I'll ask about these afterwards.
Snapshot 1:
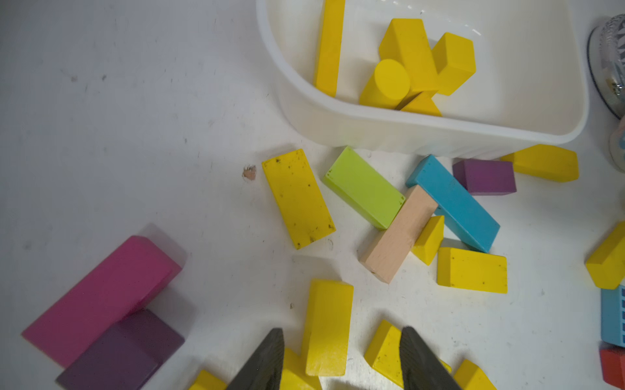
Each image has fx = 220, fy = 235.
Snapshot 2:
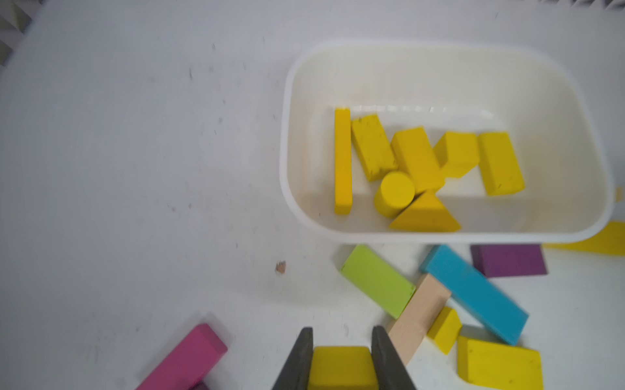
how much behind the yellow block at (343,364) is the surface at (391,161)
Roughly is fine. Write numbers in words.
One hundred thirty-seven millimetres

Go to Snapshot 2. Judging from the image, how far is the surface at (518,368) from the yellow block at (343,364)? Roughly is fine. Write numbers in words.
One hundred ninety-four millimetres

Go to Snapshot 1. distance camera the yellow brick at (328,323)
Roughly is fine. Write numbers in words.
One hundred fifty millimetres

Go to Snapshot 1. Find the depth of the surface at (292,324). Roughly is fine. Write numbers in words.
One hundred fifty-seven millimetres

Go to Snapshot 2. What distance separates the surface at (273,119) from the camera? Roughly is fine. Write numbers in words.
Two hundred forty millimetres

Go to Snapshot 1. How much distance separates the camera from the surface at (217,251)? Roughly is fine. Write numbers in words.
One hundred fifty millimetres

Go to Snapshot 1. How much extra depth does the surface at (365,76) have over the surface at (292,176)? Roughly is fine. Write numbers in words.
Thirty-nine millimetres

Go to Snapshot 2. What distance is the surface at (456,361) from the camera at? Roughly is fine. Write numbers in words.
One hundred ninety-one millimetres

